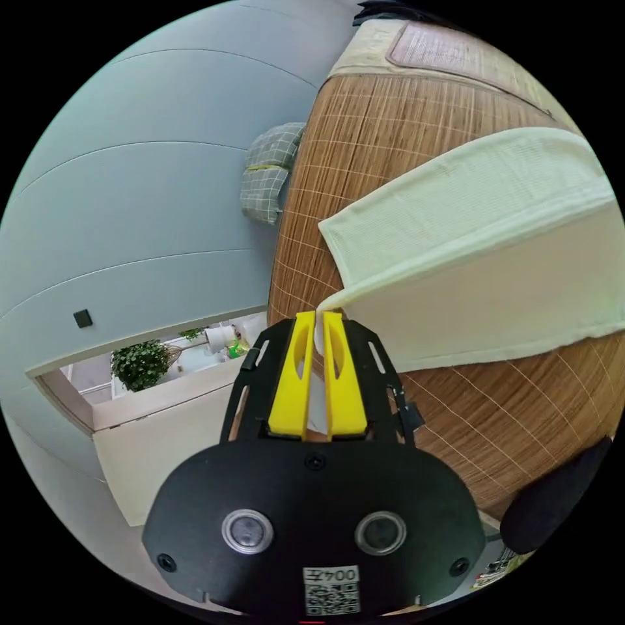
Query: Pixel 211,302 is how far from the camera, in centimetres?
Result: Around 100.7 cm.
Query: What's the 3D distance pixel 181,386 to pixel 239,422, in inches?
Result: Roughly 80.1 in.
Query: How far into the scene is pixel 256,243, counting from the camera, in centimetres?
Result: Estimated at 100.7 cm.
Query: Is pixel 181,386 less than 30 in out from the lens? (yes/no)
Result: no
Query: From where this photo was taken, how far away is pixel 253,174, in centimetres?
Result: 57.7 cm, roughly.
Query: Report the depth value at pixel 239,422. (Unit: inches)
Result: Depth: 2.5 in.
